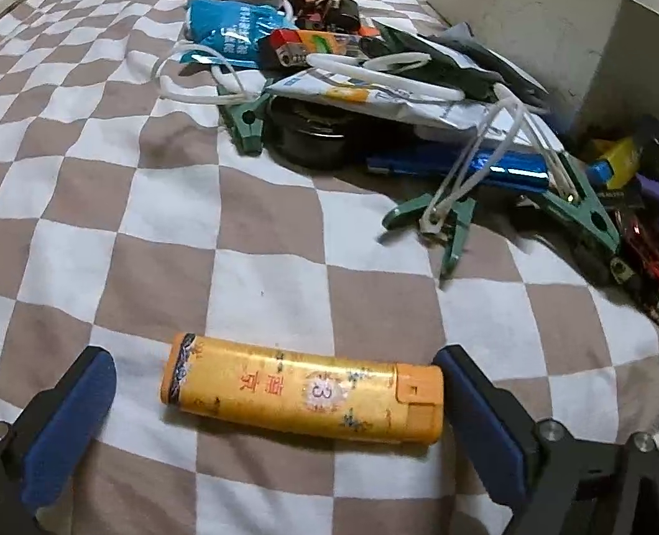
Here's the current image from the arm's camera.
Work out how far point 396,98 is from the camera's viewpoint.
a. 271mm b. 987mm c. 517mm d. 142mm
Answer:
d
Estimate how far from the lens point 424,399 is.
a. 174mm b. 33mm c. 57mm d. 100mm
Answer:
d
Find the distance between point 414,130 and the camera.
a. 79mm b. 154mm
Answer:
b
